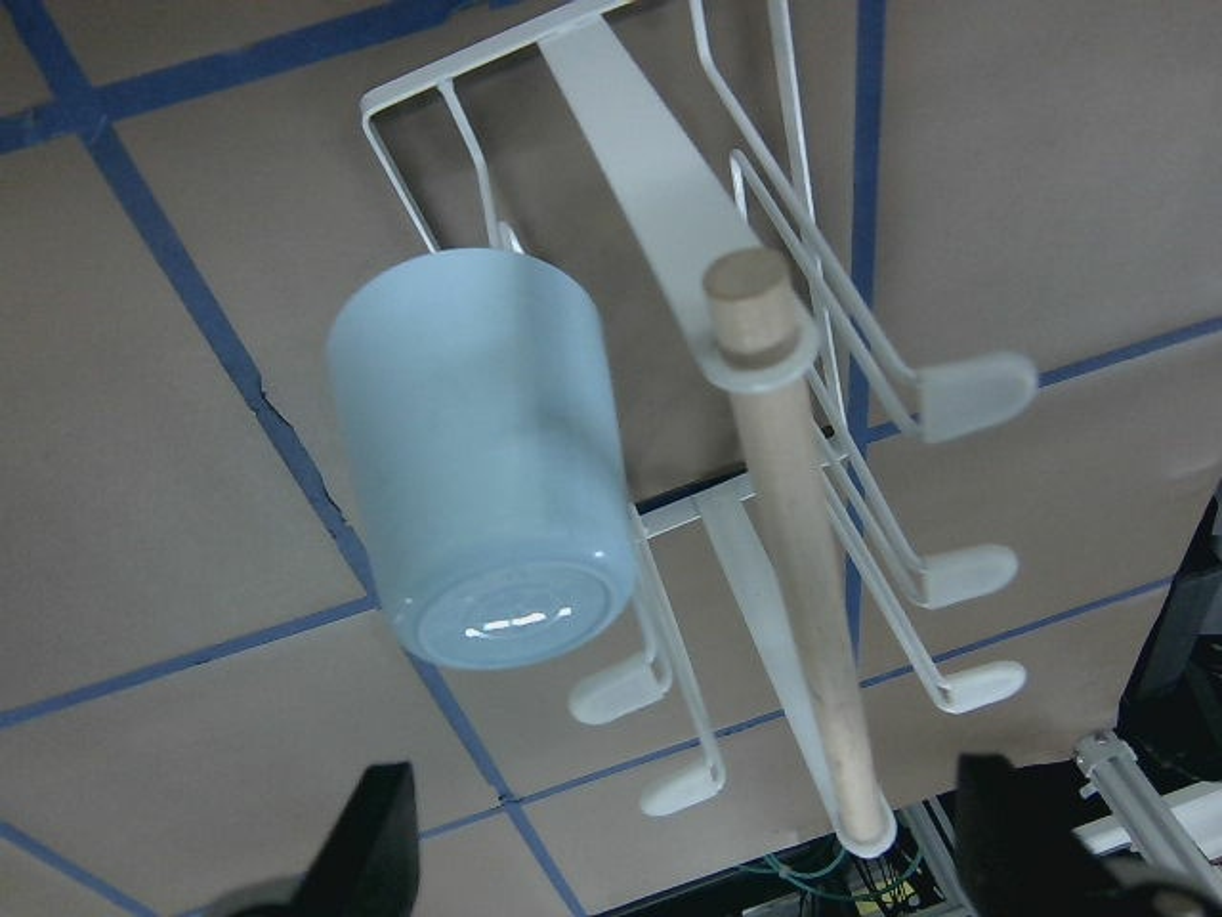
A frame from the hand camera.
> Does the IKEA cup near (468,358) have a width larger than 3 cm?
Yes
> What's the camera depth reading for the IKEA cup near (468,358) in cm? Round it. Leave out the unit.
19
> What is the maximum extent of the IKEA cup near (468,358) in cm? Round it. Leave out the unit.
10
